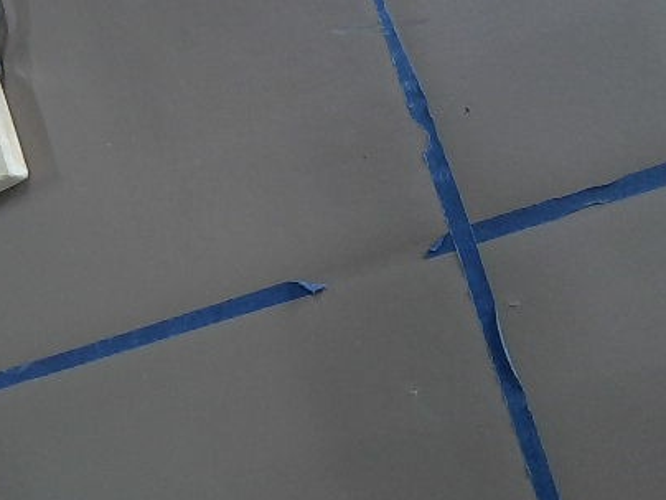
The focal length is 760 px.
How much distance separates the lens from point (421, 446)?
0.382 meters

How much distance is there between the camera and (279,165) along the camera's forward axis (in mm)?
393

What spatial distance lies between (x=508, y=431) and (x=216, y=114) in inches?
8.45

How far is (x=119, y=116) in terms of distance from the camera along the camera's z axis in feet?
1.359

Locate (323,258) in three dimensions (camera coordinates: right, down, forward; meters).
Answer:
(-0.005, 0.004, 0.389)

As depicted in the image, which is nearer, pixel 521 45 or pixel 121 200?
pixel 521 45

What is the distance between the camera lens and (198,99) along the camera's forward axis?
40.2 cm

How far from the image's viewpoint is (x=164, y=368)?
0.414 m

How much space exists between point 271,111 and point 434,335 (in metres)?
0.140

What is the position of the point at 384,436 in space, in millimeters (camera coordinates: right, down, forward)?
(25, 91, 386)

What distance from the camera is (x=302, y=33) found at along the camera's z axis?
0.387m

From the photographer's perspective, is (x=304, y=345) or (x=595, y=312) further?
(x=304, y=345)

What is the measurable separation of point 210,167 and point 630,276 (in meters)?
0.212

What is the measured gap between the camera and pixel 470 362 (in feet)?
1.229

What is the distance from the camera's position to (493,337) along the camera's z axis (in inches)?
14.63

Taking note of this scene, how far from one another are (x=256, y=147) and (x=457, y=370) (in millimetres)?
150

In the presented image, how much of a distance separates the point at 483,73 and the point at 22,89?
0.261 meters

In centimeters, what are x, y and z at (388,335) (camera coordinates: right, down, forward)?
(2.7, 4.2, 38.3)

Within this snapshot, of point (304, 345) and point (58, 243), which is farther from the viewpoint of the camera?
point (58, 243)

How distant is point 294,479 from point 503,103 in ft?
0.705

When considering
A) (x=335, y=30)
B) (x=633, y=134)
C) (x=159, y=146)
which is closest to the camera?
(x=633, y=134)

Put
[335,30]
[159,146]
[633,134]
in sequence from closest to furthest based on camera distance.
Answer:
[633,134]
[335,30]
[159,146]

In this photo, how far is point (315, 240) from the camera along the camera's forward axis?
0.390 metres
